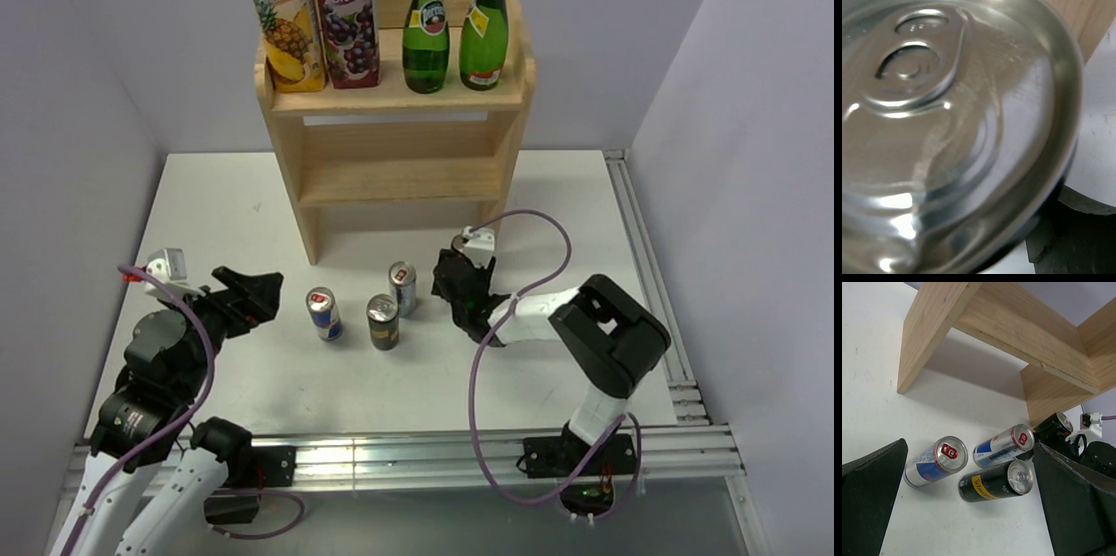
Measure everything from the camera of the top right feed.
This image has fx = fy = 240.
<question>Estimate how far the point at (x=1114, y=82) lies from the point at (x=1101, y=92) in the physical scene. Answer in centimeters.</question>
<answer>1.3 cm</answer>
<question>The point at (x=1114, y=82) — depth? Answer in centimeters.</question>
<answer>18.0 cm</answer>
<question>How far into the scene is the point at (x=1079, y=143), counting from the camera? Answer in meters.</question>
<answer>0.174 m</answer>
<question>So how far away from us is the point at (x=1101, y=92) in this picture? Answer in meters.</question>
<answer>0.180 m</answer>
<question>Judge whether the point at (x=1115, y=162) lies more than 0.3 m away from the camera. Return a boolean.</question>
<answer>false</answer>
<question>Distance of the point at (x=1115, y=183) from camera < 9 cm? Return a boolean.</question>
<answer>false</answer>
